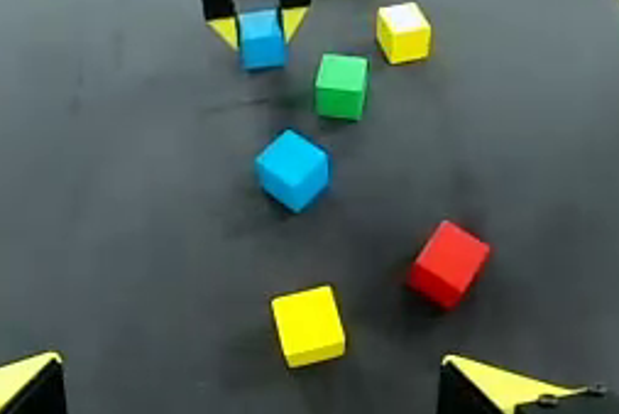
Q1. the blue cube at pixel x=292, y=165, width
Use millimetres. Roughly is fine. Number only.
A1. 38

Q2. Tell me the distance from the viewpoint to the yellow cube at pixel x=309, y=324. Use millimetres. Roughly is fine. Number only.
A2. 242

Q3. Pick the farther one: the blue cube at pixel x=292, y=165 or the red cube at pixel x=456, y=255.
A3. blue cube

